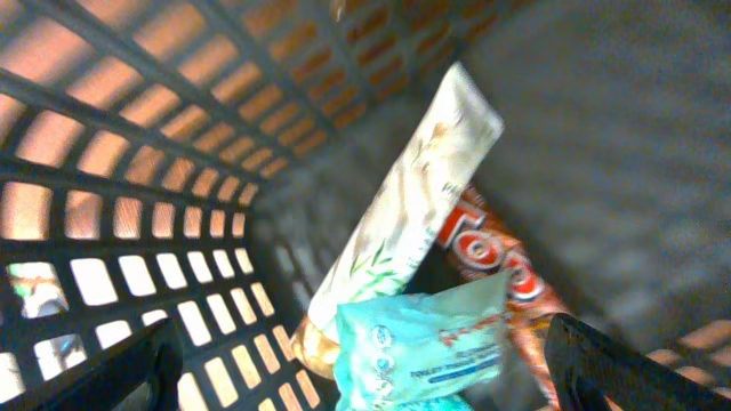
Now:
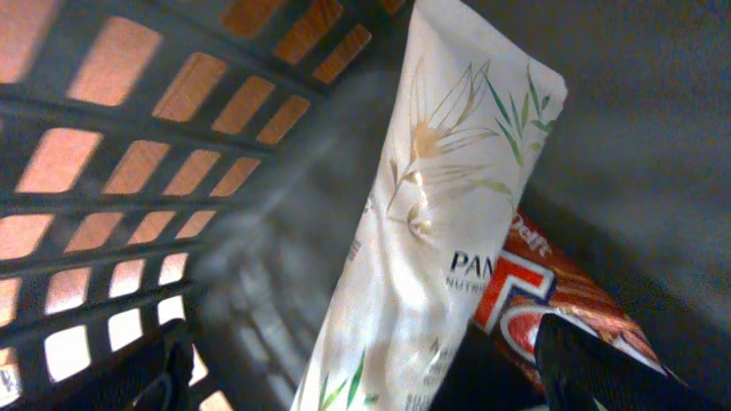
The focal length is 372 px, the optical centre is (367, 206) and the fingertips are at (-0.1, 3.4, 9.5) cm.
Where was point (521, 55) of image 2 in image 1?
[486, 103]
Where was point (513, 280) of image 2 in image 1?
[465, 216]
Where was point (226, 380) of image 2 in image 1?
[265, 278]
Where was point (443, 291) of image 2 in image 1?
[436, 202]
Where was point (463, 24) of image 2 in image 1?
[465, 83]
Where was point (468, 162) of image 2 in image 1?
[457, 143]
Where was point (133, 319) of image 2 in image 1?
[218, 217]
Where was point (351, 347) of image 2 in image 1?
[375, 239]
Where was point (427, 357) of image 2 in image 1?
[422, 236]
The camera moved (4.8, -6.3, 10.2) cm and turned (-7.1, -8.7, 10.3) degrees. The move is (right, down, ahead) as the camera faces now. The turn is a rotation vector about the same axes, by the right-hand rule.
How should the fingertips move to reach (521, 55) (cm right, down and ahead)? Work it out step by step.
In image 1: (486, 103)
Lens distortion: small
Without the rotation = (486, 103) rotated by (7.1, 8.7, -10.3) degrees = (532, 16)
Parallax in y = 16 - 55 = -39 px
Pixels from centre = 16 - 206 = -190 px
Depth = (focal length * move down - pixels from centre * move ahead) / parallax = (372 * (-6.3) - (-190) * 10.2) / (-39) = (-2343.6 - (-1938)) / (-39) = -405.6 / (-39) = 10.4 cm
Right of the camera = (x - centre x) * depth / focal length = (521 - 367) * 10.4 / 372 = 4.3 cm
Down from the camera = (y - centre y) * depth / focal length = (55 - 206) * 10.4 / 372 = -4.2 cm
From the fingertips = (right, down, depth) - fingertips = (4.3, -4.2, 10.4) - (-0.1, 3.4, 9.5) = (4.4, -7.6, 0.9) cm
Would closing now pinch that exact spot? no
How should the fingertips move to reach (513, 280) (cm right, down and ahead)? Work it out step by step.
In image 1: (465, 216)
Lens distortion: small
Without the rotation = (465, 216) rotated by (7.1, 8.7, -10.3) degrees = (525, 145)
Parallax in y = 145 - 280 = -135 px
Pixels from centre = 145 - 206 = -61 px
Depth = (focal length * move down - pixels from centre * move ahead) / parallax = (372 * (-6.3) - (-61) * 10.2) / (-135) = (-2343.6 - (-622.2)) / (-135) = -1721.4 / (-135) = 12.8 cm
Right of the camera = (x - centre x) * depth / focal length = (513 - 367) * 12.8 / 372 = 5.0 cm
Down from the camera = (y - centre y) * depth / focal length = (280 - 206) * 12.8 / 372 = 2.5 cm
From the fingertips = (right, down, depth) - fingertips = (5.0, 2.5, 12.8) - (-0.1, 3.4, 9.5) = (5.1, -0.9, 3.3) cm
Would closing now pinch that exact spot? no
